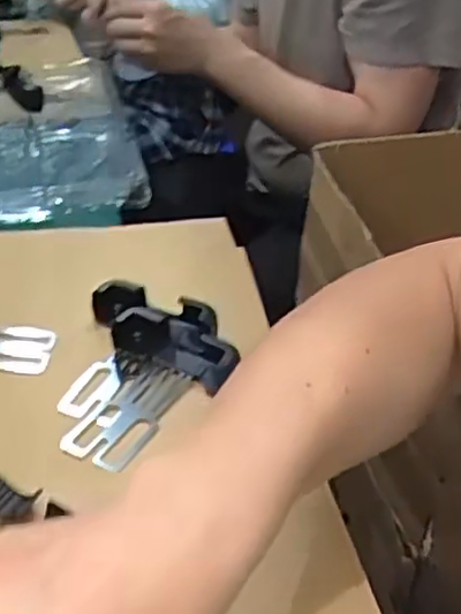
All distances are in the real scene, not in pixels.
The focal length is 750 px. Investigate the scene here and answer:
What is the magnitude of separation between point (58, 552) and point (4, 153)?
0.655m

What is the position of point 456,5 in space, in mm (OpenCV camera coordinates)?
(237, -315, 782)

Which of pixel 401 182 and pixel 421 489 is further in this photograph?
pixel 401 182

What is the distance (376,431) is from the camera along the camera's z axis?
0.369m

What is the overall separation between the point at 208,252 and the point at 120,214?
0.383 feet

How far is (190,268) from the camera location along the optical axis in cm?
64.6

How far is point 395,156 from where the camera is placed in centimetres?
84.2

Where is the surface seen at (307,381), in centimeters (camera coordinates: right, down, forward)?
(3.3, 3.2, 33.2)

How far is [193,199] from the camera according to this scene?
106.9cm

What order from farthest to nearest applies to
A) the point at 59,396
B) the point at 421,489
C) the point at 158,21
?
the point at 158,21 > the point at 421,489 > the point at 59,396

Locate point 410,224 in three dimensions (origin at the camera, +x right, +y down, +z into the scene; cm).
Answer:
(21.0, -9.7, 88.9)

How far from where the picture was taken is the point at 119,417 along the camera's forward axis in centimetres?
48.8

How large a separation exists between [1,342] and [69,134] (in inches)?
15.72

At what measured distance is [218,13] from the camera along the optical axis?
1389 millimetres

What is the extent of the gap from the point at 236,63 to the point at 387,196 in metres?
0.234

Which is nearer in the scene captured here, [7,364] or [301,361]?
[301,361]

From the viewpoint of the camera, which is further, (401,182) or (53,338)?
(401,182)

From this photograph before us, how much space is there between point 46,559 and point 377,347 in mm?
175

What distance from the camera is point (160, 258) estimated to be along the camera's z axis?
658 millimetres

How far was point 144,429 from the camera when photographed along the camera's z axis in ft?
1.576

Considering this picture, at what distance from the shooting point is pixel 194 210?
3.487ft

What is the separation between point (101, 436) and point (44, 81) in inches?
26.32

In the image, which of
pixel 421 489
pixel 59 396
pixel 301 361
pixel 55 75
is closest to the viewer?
pixel 301 361
